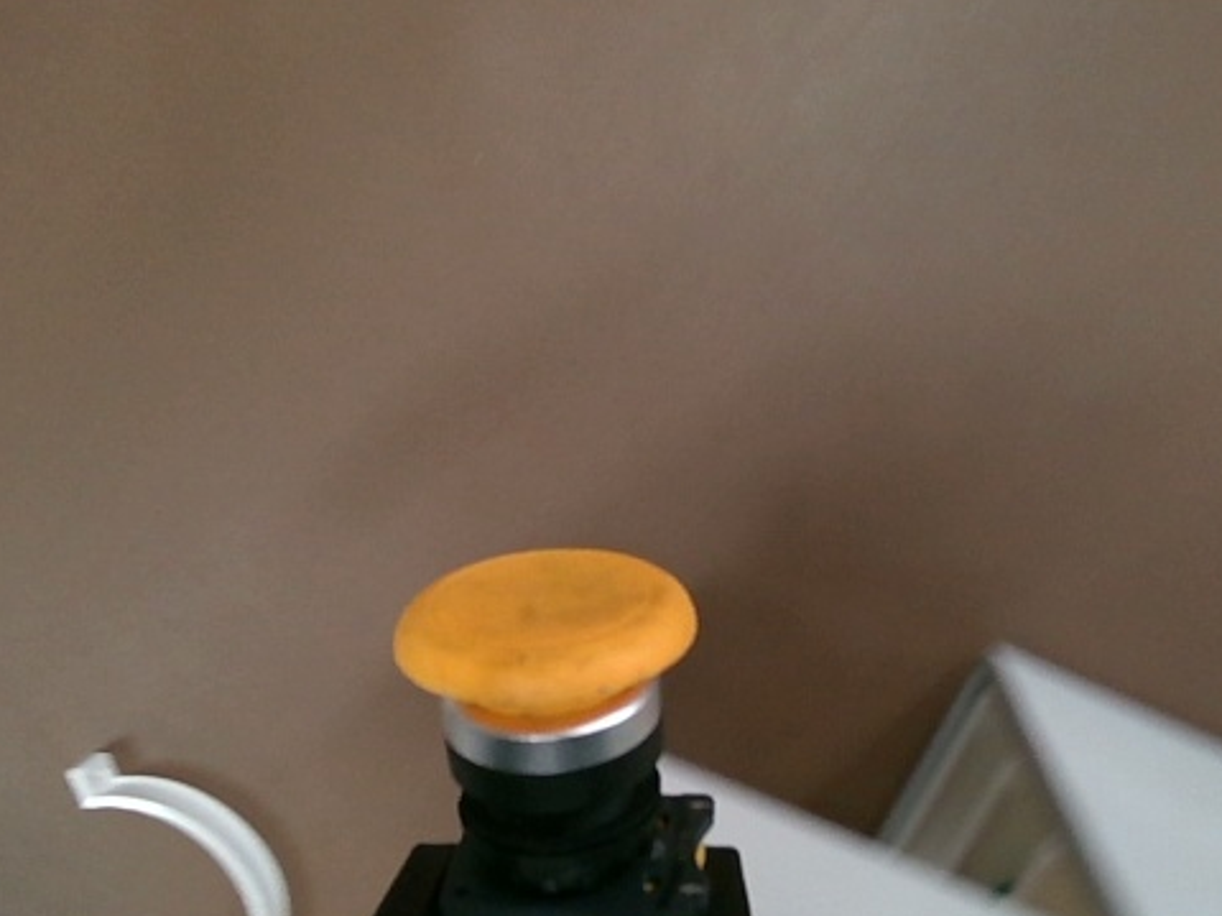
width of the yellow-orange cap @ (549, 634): 38 mm
